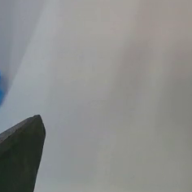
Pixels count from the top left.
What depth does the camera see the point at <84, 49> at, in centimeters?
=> 28.2 centimeters
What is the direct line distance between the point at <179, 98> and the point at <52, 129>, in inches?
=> 3.7 inches
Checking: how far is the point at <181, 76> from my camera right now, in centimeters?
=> 25.4 centimeters
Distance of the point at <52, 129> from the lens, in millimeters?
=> 259 millimeters
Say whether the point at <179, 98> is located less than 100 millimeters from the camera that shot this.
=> no
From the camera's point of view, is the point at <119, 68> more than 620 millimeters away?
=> no
